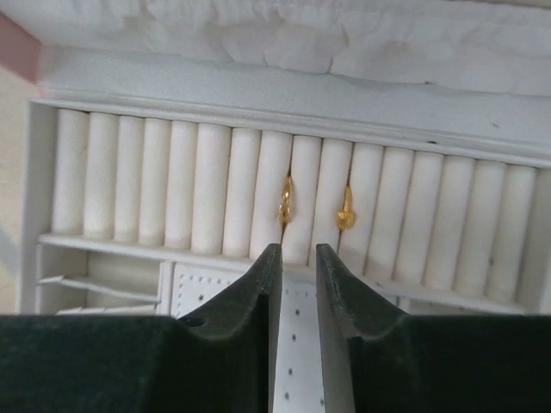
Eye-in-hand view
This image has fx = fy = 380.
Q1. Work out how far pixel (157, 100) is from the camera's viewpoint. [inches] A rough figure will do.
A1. Roughly 6 in

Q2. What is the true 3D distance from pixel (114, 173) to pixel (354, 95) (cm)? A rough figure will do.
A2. Roughly 12 cm

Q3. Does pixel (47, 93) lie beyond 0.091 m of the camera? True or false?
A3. True

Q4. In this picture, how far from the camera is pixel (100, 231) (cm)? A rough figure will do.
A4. Roughly 18 cm

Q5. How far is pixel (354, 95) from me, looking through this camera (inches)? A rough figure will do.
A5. Roughly 6 in

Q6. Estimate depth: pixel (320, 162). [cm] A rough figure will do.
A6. Roughly 17 cm

